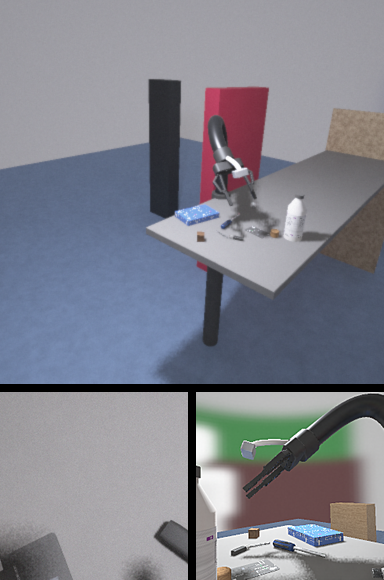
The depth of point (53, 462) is 26.1cm.
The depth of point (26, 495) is 26.0cm.
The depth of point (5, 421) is 28.1cm.
